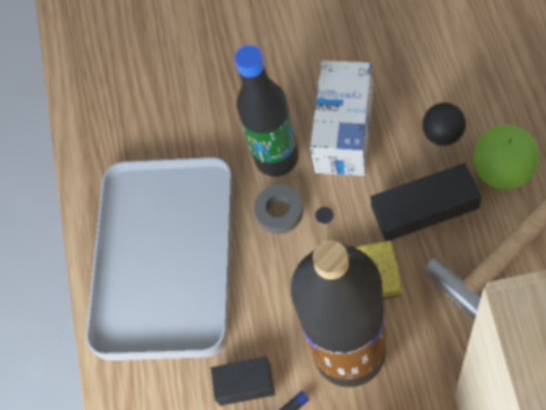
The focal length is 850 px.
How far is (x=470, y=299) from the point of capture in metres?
0.99

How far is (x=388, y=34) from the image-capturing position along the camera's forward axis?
1198 mm

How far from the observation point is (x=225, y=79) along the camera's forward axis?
120.2cm

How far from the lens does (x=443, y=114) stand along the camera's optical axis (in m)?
1.07

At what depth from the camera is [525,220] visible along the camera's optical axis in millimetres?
1030

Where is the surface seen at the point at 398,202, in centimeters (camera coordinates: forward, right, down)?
(104.8, 15.6, -0.3)

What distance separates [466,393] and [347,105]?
399mm

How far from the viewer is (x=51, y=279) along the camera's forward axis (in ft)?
6.02

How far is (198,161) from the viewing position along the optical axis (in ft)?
3.71

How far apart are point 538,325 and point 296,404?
0.42 metres

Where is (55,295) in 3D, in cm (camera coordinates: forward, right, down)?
(182.0, -45.6, 19.1)

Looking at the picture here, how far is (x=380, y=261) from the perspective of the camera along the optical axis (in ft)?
3.37

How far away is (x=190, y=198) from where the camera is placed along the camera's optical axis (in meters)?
1.13

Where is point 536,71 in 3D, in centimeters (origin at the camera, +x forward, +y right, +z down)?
(114.1, 35.8, -18.2)
